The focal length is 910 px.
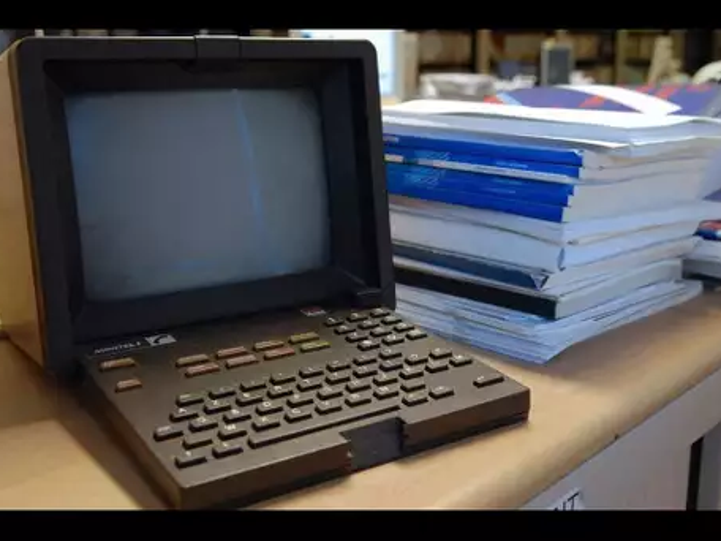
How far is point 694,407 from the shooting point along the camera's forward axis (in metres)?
0.66

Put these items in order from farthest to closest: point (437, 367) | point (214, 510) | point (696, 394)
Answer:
1. point (696, 394)
2. point (437, 367)
3. point (214, 510)

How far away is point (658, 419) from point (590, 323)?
10cm

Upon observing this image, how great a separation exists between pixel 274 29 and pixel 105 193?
0.50ft

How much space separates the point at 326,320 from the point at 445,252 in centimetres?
15

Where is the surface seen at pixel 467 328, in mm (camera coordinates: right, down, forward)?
(82, 45, 699)

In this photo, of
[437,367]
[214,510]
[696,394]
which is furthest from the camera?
[696,394]

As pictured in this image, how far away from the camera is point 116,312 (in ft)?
1.92

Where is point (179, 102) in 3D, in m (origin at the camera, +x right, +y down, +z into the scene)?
(-0.12, -0.11, 0.61)

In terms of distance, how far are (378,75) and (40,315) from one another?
28 cm

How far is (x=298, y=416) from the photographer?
478 mm

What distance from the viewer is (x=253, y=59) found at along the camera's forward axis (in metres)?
0.60

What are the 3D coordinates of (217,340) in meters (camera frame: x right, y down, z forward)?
(-0.09, 0.04, 0.59)

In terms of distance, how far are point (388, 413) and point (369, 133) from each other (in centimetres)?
23

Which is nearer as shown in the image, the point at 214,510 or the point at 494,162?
the point at 214,510

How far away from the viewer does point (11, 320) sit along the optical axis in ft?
2.08

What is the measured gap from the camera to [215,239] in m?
0.63

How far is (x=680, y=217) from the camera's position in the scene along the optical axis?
774 millimetres

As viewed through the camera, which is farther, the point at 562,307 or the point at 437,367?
the point at 562,307

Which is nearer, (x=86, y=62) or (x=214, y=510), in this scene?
(x=214, y=510)

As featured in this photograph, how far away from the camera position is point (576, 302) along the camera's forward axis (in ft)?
2.23

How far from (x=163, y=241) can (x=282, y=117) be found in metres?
0.12

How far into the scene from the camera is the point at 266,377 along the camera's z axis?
0.53m
